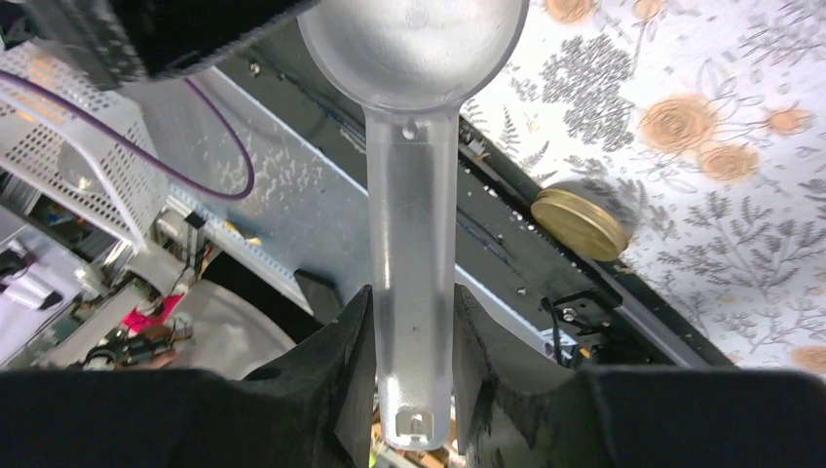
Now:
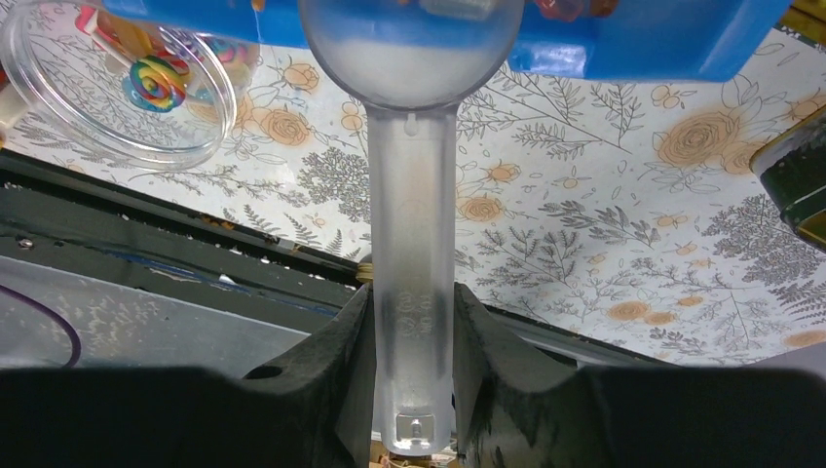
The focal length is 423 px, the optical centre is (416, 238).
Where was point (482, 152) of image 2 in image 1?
[780, 86]
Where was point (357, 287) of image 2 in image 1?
[525, 218]
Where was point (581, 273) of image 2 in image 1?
[795, 287]
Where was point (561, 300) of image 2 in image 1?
[744, 315]
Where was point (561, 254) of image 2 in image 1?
[786, 254]
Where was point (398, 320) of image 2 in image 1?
moved
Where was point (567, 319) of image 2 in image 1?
[734, 341]
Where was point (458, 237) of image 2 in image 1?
[674, 191]
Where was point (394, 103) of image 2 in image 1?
moved
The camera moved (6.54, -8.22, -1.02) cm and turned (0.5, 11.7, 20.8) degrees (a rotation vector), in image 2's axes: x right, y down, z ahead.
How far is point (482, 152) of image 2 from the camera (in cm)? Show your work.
Match in image 1: (780, 86)
Lens distortion: small
Without the rotation = (780, 86) rotated by (-0.5, -11.7, -20.8) degrees = (588, 18)
Disparity in y = 18 − 152 = -134 px
Pixels from centre = 18 − 238 = -220 px
Depth = (focal length × move down − pixels from centre × move ahead) ÷ disparity = (423 × (-8.22) − (-220) × (-1.02)) ÷ (-134) = (-3477.06 − 224.4) ÷ (-134) = -3701.46 ÷ (-134) = 27.6 cm
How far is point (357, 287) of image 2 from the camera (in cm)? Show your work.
Match in image 1: (525, 218)
Lens distortion: small
Without the rotation = (525, 218) rotated by (-0.5, -11.7, -20.8) degrees = (425, 201)
Disparity in y = 201 − 287 = -86 px
Pixels from centre = 201 − 238 = -37 px
Depth = (focal length × move down − pixels from centre × move ahead) ÷ disparity = (423 × (-8.22) − (-37) × (-1.02)) ÷ (-86) = (-3477.06 − 37.74) ÷ (-86) = -3514.8 ÷ (-86) = 40.9 cm
